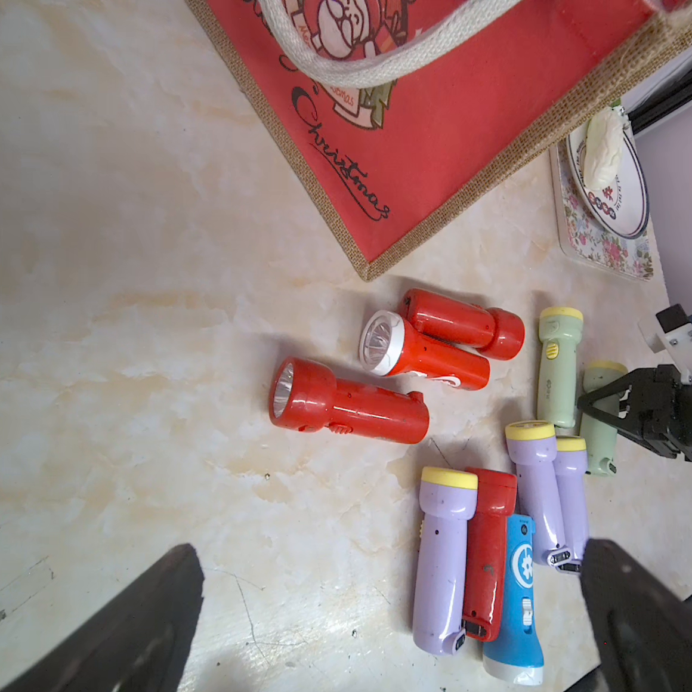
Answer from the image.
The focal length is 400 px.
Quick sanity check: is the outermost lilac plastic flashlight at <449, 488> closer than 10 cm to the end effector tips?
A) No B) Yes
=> A
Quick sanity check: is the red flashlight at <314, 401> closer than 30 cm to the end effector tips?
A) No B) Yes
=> B
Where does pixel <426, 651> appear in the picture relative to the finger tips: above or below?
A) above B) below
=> B
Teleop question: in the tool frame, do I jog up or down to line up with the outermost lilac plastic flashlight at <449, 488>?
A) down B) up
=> A
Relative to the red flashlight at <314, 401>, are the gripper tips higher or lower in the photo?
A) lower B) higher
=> A
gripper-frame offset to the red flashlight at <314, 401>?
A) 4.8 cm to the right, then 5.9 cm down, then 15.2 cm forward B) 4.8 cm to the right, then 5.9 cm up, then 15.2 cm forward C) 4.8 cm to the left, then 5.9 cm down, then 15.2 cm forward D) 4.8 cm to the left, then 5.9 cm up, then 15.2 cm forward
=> C
